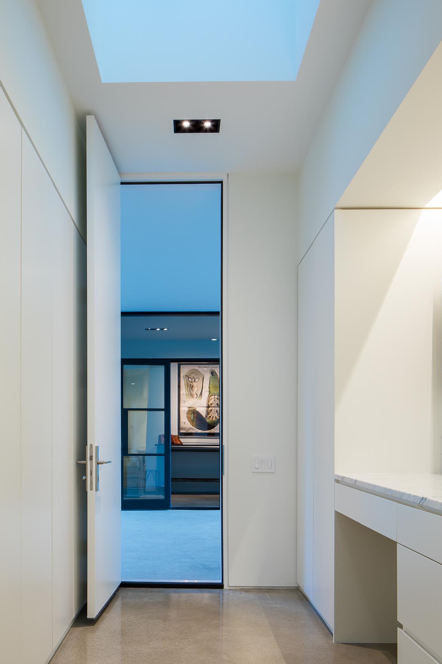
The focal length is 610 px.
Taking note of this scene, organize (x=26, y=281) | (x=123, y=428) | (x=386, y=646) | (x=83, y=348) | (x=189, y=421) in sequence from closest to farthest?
(x=26, y=281) → (x=386, y=646) → (x=83, y=348) → (x=123, y=428) → (x=189, y=421)

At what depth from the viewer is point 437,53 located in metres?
1.70

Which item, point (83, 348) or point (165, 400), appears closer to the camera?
point (83, 348)

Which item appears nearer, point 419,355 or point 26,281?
point 26,281

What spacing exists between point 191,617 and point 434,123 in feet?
8.53

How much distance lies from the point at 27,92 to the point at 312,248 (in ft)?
5.88

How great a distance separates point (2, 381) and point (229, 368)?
209cm

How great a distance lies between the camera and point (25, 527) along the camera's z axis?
83.3 inches

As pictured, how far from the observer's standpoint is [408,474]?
274cm

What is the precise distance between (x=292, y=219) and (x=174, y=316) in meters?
3.85

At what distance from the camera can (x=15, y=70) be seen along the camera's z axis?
6.84 ft

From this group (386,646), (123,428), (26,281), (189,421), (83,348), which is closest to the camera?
(26,281)

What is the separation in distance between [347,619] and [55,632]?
1.32 metres

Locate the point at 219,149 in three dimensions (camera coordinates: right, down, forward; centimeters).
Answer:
(-1, -107, 363)

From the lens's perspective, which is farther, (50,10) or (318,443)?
(318,443)

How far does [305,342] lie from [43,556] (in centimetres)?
193

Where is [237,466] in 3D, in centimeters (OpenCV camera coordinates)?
(11, 85, 381)

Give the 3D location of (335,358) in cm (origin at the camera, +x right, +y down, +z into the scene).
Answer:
(54, 12, 289)

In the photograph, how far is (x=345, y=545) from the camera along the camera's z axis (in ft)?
9.20

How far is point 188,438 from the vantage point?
9685mm

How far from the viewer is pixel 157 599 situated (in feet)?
11.4

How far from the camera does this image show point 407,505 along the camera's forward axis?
1926 millimetres

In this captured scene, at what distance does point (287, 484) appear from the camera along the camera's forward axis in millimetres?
3809
